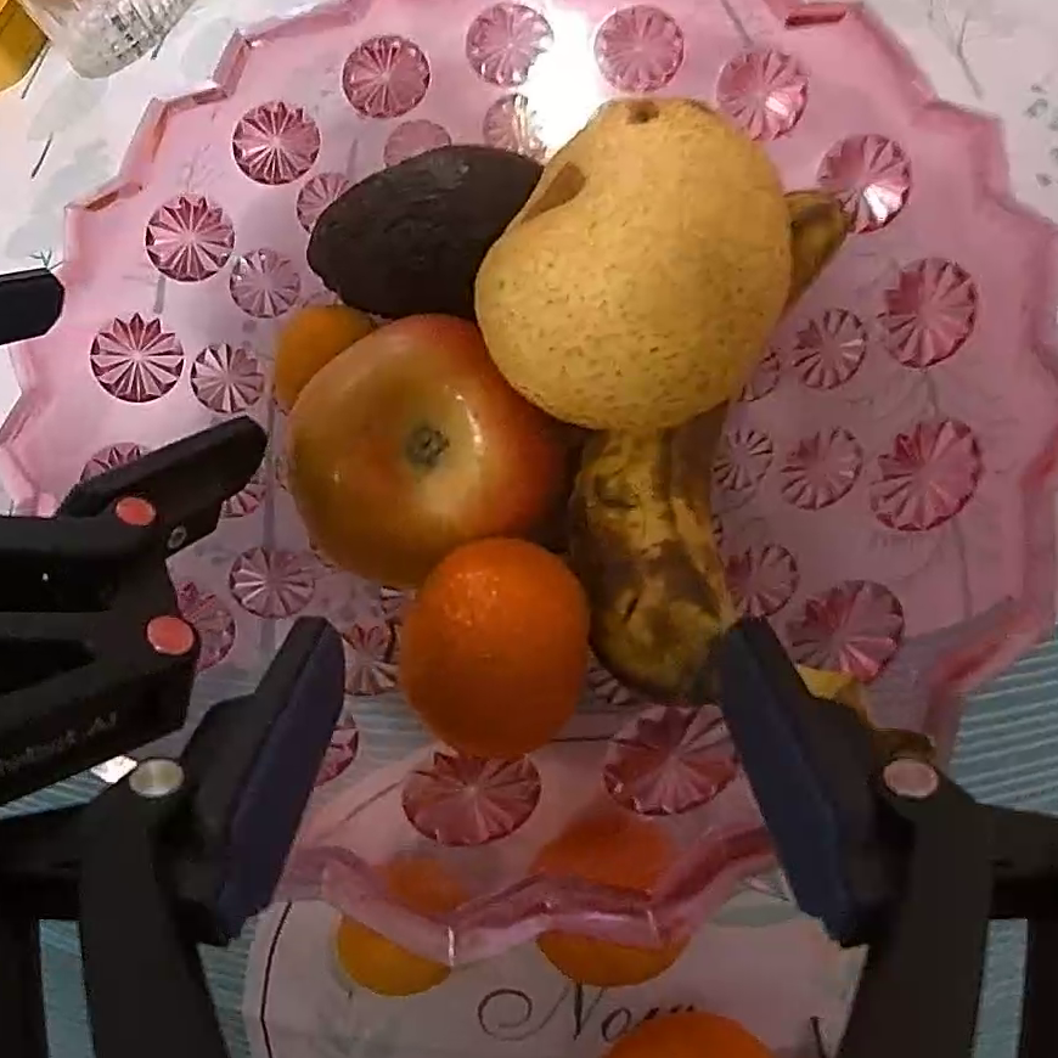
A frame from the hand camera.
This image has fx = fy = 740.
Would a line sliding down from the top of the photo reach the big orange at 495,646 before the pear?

No

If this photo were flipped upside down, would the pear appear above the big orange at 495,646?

No

